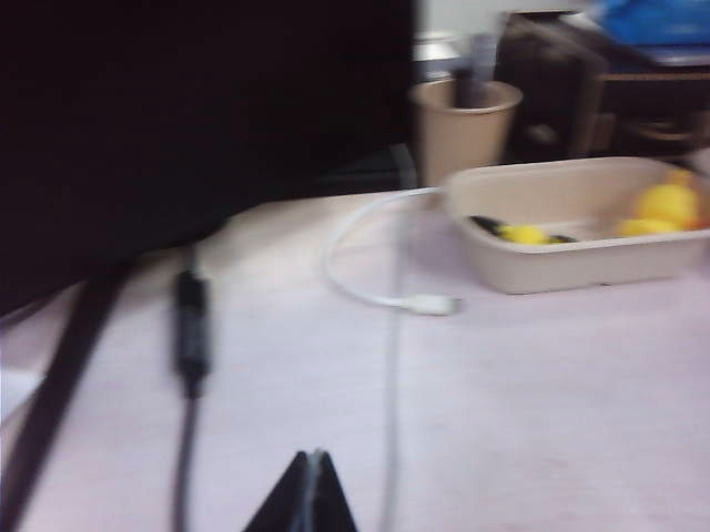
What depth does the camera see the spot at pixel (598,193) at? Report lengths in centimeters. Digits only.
39.2

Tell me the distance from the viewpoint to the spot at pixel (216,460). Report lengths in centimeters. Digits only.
23.6

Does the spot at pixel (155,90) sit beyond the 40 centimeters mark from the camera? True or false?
false

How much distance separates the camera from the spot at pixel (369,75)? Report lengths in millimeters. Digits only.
356

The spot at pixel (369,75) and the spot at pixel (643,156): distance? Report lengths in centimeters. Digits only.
22.4

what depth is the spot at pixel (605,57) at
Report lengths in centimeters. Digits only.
37.6

